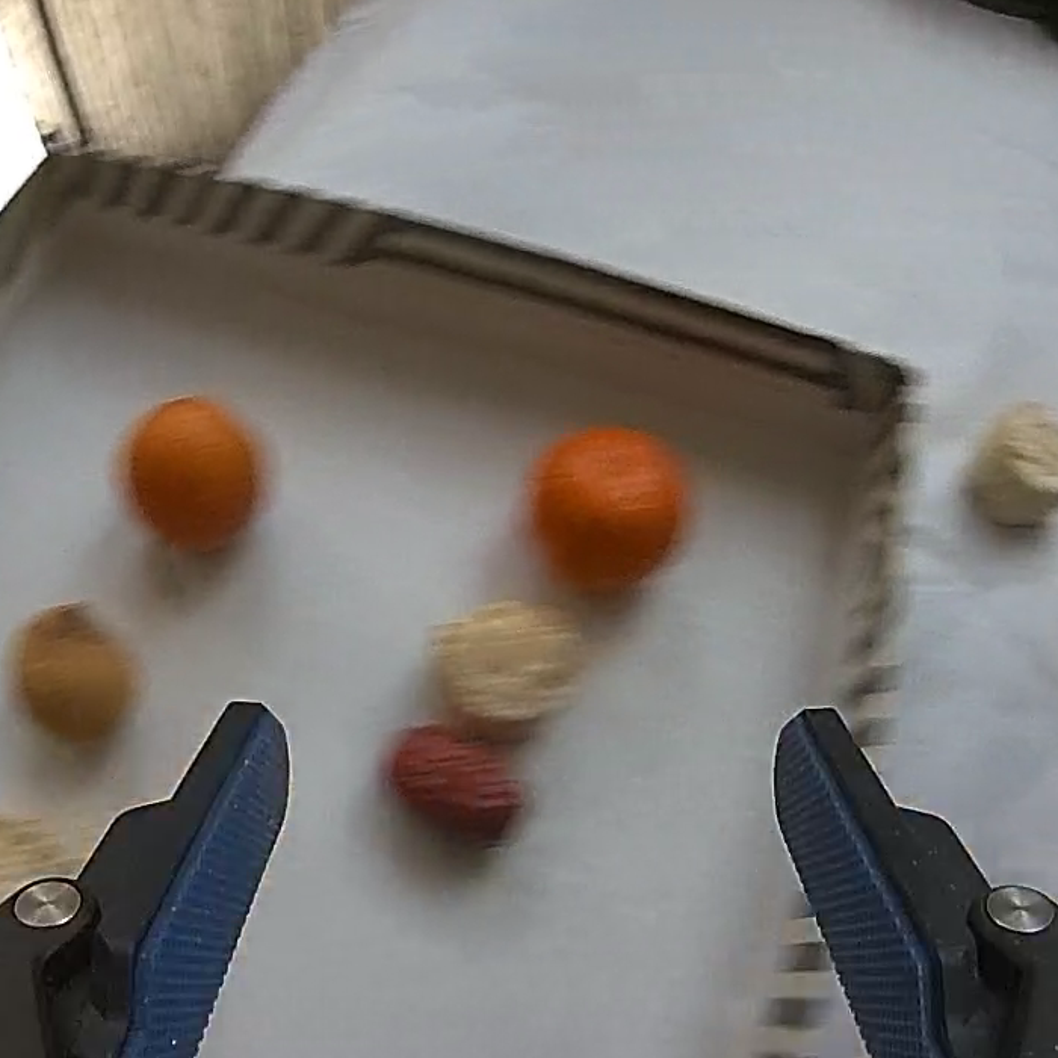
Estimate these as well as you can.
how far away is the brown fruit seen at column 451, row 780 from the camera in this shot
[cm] 16.3 centimeters
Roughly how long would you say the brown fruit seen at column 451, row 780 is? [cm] 2.6 centimeters
